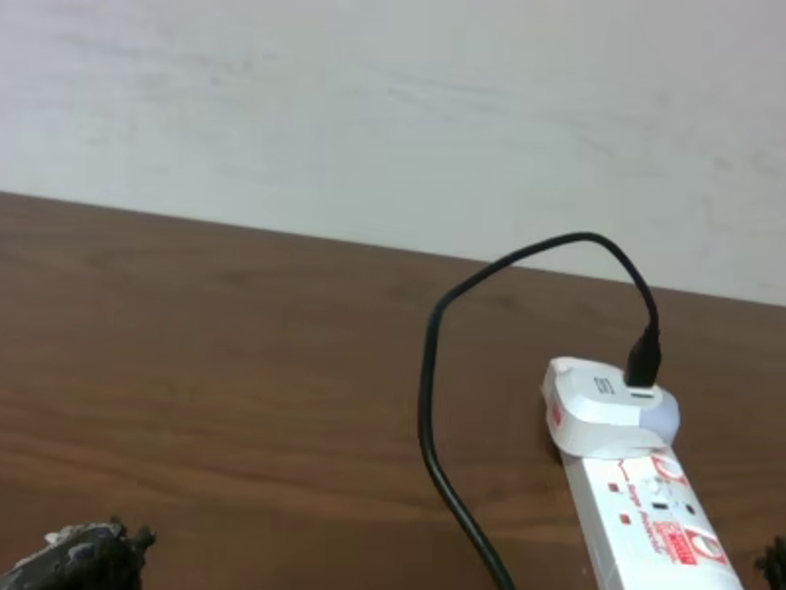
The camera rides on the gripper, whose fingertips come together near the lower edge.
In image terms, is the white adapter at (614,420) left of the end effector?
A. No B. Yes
A
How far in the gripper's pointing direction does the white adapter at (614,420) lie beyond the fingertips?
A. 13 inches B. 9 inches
B
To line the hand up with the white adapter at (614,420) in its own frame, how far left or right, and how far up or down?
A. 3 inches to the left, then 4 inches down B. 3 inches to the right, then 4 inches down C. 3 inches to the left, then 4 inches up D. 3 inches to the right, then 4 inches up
B
